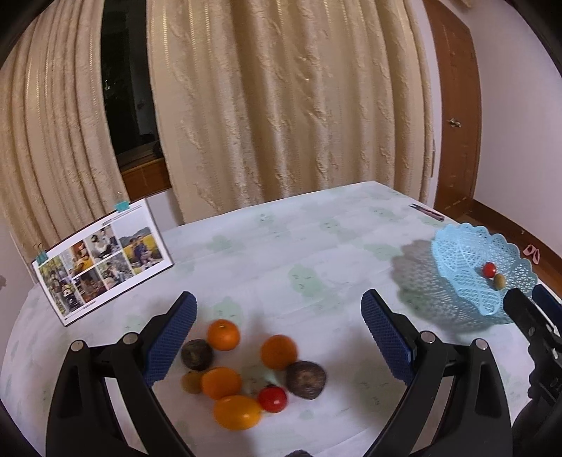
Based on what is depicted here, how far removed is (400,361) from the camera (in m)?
0.06

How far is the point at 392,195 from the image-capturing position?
529mm

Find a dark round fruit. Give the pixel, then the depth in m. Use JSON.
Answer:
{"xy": [197, 354], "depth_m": 0.201}

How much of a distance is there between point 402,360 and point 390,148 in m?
0.96

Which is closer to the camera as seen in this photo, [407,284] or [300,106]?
[407,284]

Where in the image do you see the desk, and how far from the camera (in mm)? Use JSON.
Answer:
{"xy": [281, 246], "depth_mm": 399}

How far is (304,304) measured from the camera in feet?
0.91

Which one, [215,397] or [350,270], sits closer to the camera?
[215,397]

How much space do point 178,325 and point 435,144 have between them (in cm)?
162.1

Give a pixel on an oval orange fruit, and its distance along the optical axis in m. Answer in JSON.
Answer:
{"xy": [237, 412], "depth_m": 0.134}

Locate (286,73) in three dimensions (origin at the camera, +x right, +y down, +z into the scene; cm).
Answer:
(2.6, -54.6, 60.1)

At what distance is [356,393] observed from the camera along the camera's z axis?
0.16m

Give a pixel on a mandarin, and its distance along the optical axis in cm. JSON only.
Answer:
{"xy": [223, 335], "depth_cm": 21.8}

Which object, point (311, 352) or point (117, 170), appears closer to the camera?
point (311, 352)

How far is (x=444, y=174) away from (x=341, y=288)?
164.1 cm

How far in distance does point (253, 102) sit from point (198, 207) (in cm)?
39.9

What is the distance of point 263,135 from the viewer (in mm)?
652

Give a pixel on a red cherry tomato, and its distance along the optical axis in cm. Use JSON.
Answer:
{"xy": [272, 398], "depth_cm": 15.4}

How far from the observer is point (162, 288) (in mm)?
331

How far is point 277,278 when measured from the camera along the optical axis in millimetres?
328

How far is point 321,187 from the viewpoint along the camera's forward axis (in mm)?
763

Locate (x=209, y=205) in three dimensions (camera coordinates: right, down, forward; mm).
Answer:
(-239, -91, 718)
